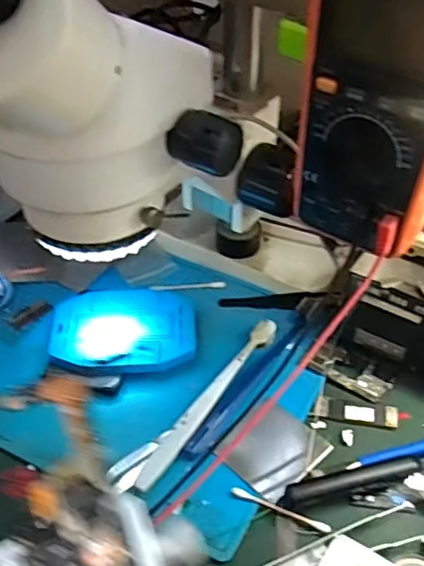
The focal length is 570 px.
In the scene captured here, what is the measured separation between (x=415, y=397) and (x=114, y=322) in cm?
25.8

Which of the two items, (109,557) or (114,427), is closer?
(109,557)

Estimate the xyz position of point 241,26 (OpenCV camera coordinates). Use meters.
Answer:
(0.022, -0.184, 0.435)

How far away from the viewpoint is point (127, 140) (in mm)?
312

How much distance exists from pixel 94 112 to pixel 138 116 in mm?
30

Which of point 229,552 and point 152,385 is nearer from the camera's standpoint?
point 229,552

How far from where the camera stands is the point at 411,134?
0.315m

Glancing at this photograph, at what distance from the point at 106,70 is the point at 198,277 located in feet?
0.995

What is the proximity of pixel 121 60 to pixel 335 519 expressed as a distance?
0.307m

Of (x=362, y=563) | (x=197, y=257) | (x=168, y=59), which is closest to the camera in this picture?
(x=168, y=59)

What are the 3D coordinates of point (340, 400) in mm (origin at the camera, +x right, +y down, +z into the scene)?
(103, 94, 450)

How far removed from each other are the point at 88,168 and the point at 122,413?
0.211 m

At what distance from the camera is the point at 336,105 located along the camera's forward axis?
33.1 cm

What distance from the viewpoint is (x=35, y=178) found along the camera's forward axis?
328 millimetres

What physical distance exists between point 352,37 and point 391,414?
274 mm

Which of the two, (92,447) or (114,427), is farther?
(114,427)

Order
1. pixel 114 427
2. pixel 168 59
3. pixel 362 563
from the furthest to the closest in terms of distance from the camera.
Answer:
1. pixel 114 427
2. pixel 362 563
3. pixel 168 59

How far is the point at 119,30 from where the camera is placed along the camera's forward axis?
0.923ft

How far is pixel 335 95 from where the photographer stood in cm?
32.8

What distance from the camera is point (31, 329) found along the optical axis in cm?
51.6

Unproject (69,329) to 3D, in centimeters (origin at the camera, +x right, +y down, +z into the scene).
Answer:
(-11.9, 4.0, 48.5)

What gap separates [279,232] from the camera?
594mm

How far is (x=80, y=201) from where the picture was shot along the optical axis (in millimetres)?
328
